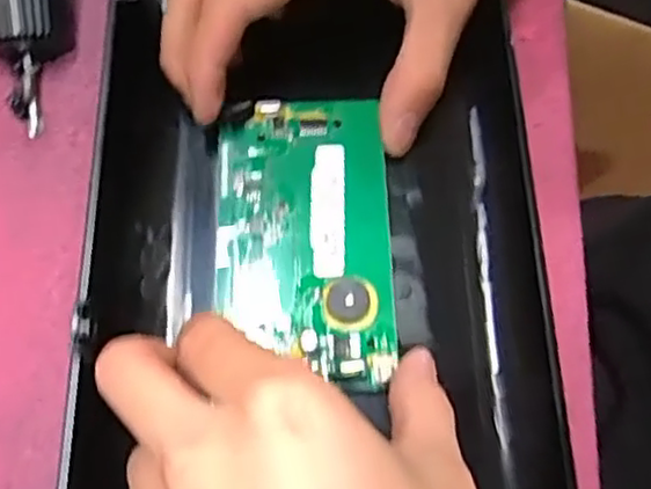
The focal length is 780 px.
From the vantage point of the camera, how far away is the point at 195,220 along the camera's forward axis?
0.279 meters

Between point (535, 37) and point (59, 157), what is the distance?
0.631 ft

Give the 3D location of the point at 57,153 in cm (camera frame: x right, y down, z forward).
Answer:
(-10.2, -3.5, 29.6)

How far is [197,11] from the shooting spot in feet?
0.884

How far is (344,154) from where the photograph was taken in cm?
28.4

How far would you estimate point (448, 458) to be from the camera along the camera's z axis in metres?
0.204

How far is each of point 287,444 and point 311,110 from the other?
0.491ft

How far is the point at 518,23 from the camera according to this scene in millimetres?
315

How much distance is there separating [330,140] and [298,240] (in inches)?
1.61

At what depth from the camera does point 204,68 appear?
270 millimetres

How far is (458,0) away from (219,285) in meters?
0.128

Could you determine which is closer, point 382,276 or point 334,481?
point 334,481

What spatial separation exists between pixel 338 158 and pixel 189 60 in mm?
63

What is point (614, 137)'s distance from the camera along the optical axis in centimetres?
68.3

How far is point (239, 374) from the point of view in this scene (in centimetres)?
18.9

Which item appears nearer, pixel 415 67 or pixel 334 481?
pixel 334 481

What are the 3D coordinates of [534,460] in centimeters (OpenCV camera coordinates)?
(7.0, 7.2, 26.3)

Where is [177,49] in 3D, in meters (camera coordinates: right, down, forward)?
(-0.052, -0.069, 0.274)

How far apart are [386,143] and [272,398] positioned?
129 mm

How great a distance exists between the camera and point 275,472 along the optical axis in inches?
6.69
